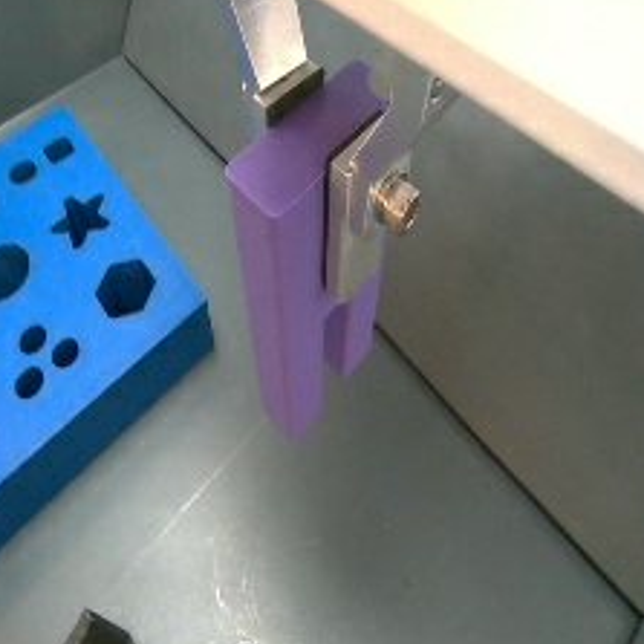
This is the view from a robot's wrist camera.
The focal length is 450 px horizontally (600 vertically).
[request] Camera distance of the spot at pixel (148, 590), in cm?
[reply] I'd say 28.9 cm.
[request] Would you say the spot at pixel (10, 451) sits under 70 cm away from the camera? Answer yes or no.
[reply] yes
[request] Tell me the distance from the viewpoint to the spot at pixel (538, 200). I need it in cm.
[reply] Estimated at 31.8 cm.
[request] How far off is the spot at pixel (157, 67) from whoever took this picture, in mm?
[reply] Estimated at 494 mm.
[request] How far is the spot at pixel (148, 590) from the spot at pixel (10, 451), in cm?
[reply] Roughly 11.0 cm.
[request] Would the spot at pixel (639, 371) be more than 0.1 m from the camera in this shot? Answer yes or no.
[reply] yes
